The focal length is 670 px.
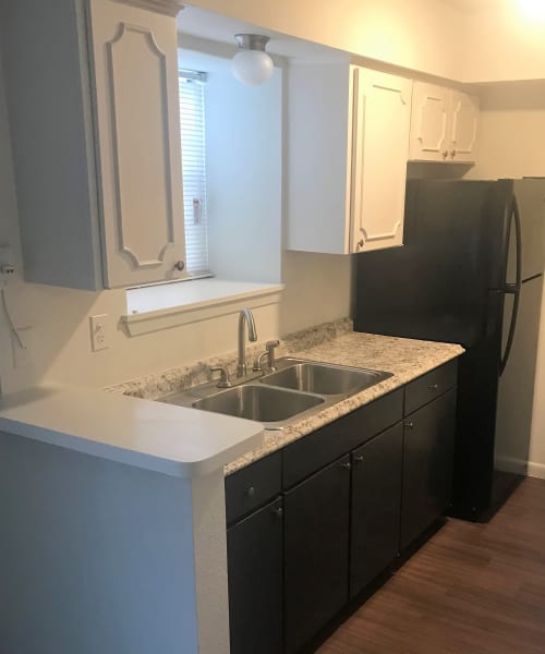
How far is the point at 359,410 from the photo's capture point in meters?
2.40

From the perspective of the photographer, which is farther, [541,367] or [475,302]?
[541,367]

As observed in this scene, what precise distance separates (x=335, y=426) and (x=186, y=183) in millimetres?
1308

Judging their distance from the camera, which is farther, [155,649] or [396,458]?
[396,458]

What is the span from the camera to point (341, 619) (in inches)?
101

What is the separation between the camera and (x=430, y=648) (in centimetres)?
243

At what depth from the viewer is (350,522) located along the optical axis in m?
2.45

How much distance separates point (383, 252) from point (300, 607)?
177 centimetres

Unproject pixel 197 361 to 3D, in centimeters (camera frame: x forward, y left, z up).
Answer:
(258, 29, -13)

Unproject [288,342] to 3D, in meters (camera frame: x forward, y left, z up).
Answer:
(3.01, -0.07, -0.07)

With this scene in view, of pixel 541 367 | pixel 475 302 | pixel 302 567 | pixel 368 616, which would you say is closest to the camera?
pixel 302 567

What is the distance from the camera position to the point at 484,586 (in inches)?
110

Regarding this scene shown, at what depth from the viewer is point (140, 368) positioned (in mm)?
2342

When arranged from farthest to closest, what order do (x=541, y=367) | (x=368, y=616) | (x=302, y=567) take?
1. (x=541, y=367)
2. (x=368, y=616)
3. (x=302, y=567)

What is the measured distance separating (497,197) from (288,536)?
1.77m

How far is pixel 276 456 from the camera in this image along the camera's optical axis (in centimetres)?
199

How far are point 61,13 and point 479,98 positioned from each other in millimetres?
2712

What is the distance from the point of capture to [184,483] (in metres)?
1.57

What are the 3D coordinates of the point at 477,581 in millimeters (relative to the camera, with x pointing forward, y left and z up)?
(2844, -867, -1075)

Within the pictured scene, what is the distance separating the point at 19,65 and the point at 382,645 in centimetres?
223

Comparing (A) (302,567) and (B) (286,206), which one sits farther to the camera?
(B) (286,206)

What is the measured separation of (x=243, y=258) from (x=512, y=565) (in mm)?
1803

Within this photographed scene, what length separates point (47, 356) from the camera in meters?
2.00
